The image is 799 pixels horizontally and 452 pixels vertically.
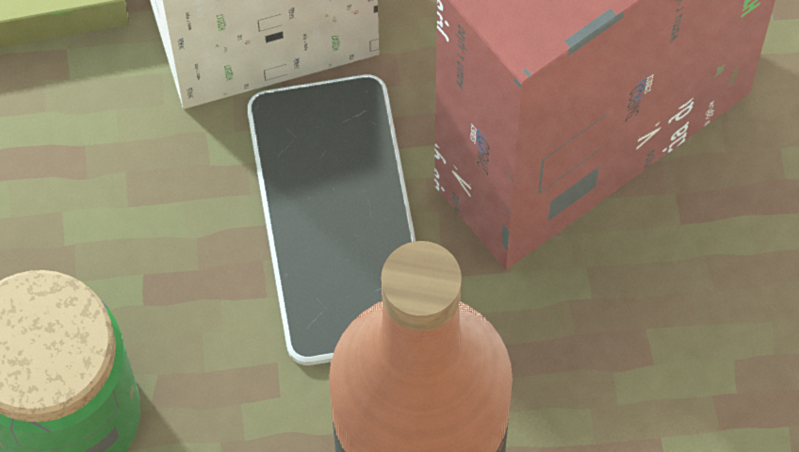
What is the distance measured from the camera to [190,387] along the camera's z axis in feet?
4.240

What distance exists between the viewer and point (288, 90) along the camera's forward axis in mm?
1344

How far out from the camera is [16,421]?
119.1 centimetres

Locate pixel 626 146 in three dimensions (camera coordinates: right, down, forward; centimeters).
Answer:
(11.0, -3.9, 128.2)

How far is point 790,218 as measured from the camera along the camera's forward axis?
52.15 inches

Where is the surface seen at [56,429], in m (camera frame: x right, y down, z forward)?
(-0.155, 0.092, 1.193)

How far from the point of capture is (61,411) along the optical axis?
3.873 feet

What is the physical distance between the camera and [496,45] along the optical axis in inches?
44.16

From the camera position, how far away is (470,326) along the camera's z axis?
1.067 meters

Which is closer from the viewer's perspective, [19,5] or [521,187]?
[521,187]

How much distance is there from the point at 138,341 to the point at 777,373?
314mm

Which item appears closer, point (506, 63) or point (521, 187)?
point (506, 63)

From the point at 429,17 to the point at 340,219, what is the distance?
0.411ft

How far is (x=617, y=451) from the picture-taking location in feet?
4.196

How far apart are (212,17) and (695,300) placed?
10.86 inches

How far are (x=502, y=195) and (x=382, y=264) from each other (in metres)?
0.095

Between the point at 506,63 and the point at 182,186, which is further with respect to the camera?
the point at 182,186

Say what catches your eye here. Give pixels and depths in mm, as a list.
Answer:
- phone (328, 203): 1320 mm
